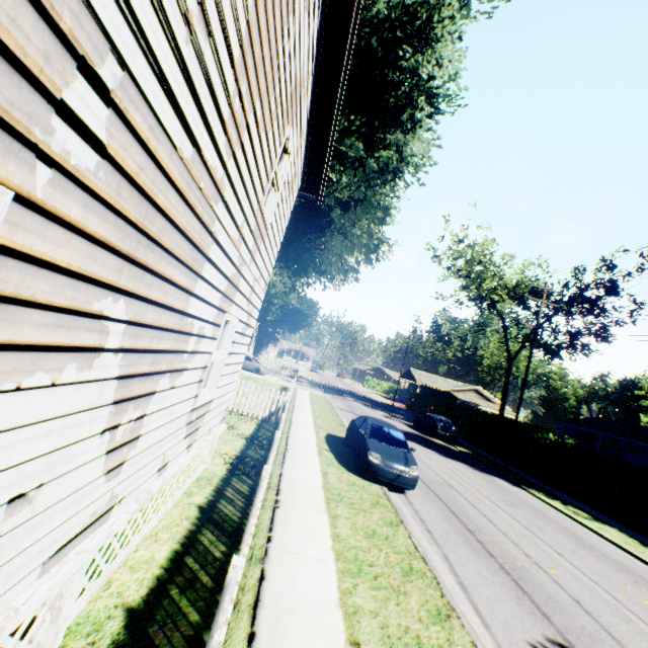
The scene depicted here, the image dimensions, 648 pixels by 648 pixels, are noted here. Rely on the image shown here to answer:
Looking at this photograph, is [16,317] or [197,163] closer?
[16,317]

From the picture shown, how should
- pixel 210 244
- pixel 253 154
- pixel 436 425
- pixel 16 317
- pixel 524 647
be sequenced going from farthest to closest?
pixel 436 425 > pixel 524 647 > pixel 253 154 > pixel 210 244 > pixel 16 317

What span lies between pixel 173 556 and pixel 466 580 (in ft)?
17.8

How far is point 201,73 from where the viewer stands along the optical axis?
2580 millimetres

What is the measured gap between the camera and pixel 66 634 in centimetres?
317

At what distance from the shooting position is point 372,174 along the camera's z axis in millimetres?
14016

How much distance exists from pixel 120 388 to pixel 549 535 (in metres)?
13.2

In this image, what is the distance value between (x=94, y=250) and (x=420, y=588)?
21.8ft

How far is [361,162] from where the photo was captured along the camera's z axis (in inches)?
675

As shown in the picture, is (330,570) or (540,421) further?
(540,421)

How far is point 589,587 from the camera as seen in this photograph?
7488 millimetres

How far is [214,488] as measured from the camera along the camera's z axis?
6941 millimetres

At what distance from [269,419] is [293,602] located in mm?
10108

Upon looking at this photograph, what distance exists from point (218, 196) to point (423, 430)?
92.9 feet

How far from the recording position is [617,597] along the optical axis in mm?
7387

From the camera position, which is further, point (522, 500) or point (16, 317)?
point (522, 500)

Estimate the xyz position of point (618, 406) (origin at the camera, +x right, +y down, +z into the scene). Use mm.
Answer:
(68086, 19102, 75000)

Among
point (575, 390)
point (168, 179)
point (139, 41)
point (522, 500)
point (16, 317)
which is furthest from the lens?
point (575, 390)

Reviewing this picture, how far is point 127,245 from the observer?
7.52 ft

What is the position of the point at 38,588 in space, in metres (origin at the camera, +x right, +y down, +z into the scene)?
(-2.08, 1.93, 2.36)

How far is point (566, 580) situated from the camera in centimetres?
750

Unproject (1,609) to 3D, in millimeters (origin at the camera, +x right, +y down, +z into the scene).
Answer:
(-2113, 1868, 2123)

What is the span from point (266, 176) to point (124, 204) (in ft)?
11.9
